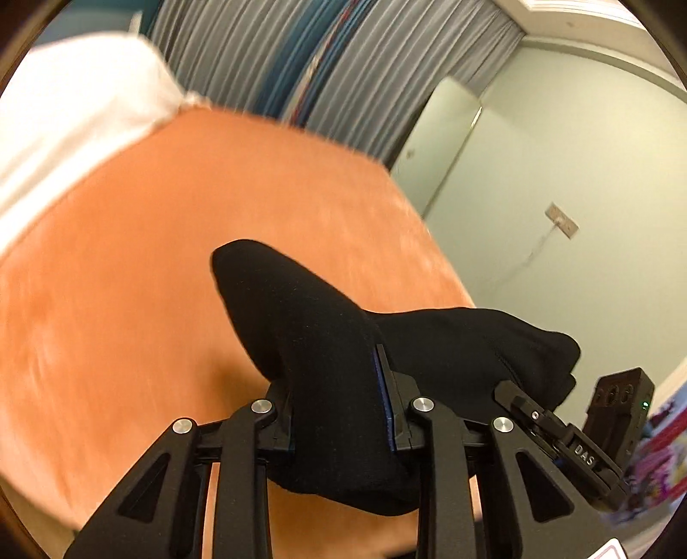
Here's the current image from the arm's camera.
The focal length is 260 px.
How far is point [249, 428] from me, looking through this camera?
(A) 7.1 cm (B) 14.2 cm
(A) 7.1 cm
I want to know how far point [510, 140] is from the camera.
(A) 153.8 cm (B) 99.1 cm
(A) 153.8 cm
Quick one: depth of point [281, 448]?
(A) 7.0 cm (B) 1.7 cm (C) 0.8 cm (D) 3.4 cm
(A) 7.0 cm
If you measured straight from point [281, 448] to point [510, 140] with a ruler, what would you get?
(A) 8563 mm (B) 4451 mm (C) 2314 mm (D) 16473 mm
(C) 2314 mm
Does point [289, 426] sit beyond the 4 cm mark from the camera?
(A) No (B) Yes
(B) Yes
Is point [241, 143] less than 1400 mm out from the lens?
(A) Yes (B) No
(A) Yes
